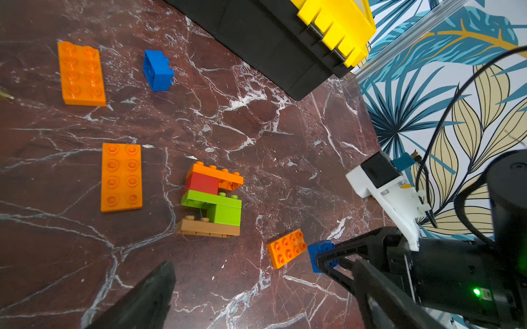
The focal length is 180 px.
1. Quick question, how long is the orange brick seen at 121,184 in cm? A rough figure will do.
6
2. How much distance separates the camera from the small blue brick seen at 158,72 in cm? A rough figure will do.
22
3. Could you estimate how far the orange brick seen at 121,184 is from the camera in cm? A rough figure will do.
18
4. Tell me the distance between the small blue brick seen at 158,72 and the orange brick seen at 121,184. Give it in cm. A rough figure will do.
13
